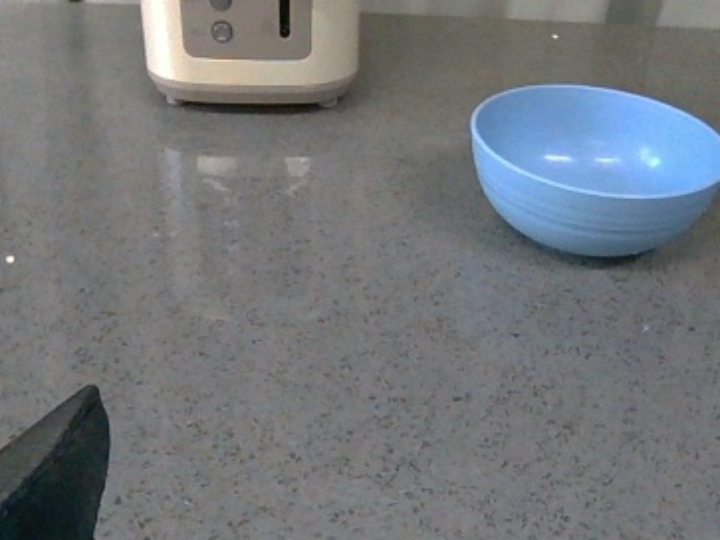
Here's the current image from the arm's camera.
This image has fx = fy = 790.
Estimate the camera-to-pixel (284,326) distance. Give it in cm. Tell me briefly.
From the lens, pixel (284,326) is about 36.0 cm away.
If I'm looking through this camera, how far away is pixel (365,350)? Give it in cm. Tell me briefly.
Pixel (365,350) sits 34.9 cm from the camera.
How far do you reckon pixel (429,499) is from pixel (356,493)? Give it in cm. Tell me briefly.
Going straight from pixel (429,499) to pixel (356,493) covers 2.6 cm.
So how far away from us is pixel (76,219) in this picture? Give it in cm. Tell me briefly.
The z-distance from the camera to pixel (76,219) is 43.1 cm.
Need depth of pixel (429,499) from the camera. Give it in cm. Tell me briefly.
In this image, the depth of pixel (429,499) is roughly 28.3 cm.
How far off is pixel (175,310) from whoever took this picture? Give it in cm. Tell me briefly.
From the viewpoint of this photo, pixel (175,310) is 36.7 cm away.
